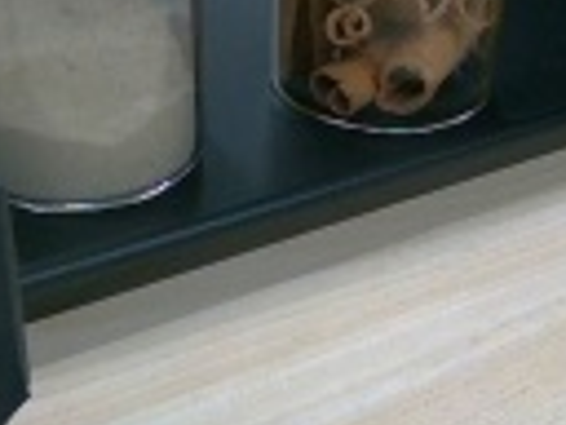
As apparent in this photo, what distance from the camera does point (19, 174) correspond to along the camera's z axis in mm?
270

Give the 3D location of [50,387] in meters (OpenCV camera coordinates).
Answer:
(-0.054, 0.040, 0.235)

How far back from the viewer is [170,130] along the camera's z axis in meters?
0.277

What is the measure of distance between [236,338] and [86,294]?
0.041 metres

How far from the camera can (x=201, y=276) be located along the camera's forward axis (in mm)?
270

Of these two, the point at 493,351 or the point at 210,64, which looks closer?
the point at 493,351

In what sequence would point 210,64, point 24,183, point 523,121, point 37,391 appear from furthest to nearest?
point 210,64 → point 523,121 → point 24,183 → point 37,391

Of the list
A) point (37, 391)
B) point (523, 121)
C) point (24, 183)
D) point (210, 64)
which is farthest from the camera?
point (210, 64)

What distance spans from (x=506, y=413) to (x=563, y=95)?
0.165 m

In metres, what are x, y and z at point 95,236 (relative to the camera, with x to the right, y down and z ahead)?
(-0.050, 0.006, 0.268)

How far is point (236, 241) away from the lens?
276mm

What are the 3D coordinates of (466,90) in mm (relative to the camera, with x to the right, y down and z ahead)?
(63, -42, 323)

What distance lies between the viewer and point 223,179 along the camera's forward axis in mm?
298

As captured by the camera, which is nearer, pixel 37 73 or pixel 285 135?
pixel 37 73

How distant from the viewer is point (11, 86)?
0.254 meters

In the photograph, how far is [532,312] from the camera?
26.0 centimetres

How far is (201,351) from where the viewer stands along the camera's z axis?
0.245 m

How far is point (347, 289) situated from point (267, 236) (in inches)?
1.18

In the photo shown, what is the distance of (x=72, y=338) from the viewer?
0.248m

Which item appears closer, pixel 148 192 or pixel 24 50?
pixel 24 50

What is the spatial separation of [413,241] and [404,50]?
0.210ft

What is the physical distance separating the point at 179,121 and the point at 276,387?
0.281ft

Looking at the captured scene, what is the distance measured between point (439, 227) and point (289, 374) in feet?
0.253
